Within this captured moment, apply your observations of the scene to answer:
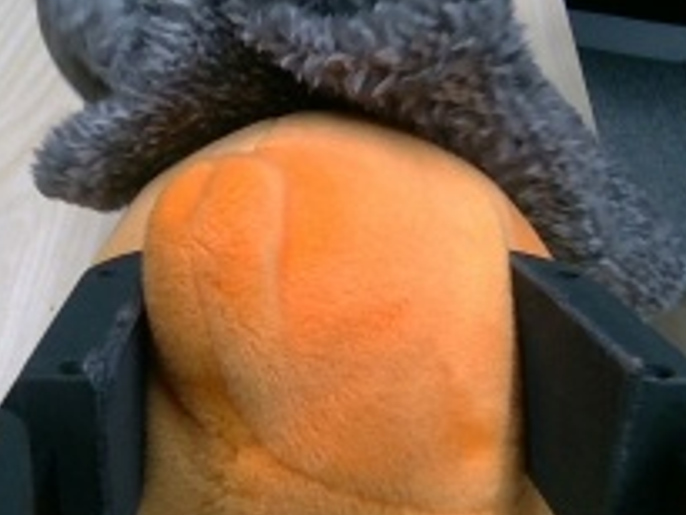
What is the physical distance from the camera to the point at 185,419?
3.32 inches

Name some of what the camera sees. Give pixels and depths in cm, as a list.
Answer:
- orange plush (343, 409): 8.2 cm

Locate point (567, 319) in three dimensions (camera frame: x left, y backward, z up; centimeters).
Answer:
(-2.5, -8.4, -0.7)

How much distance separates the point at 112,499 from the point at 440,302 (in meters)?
0.04

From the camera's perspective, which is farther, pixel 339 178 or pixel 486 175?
pixel 486 175

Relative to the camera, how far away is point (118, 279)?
3.58 inches

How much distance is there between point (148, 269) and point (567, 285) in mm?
51

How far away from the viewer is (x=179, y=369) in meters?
0.08

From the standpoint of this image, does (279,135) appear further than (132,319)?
Yes

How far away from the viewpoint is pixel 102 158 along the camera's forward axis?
13.6 centimetres

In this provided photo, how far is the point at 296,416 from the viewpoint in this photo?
81 mm

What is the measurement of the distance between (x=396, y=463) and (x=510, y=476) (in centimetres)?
1.5

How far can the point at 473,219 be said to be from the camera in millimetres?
97

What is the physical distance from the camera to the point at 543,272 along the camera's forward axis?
96mm

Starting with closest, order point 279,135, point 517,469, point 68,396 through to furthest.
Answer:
point 68,396, point 517,469, point 279,135

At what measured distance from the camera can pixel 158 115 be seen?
0.13m

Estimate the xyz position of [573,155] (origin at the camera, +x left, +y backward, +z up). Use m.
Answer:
(-0.040, -0.134, 0.018)
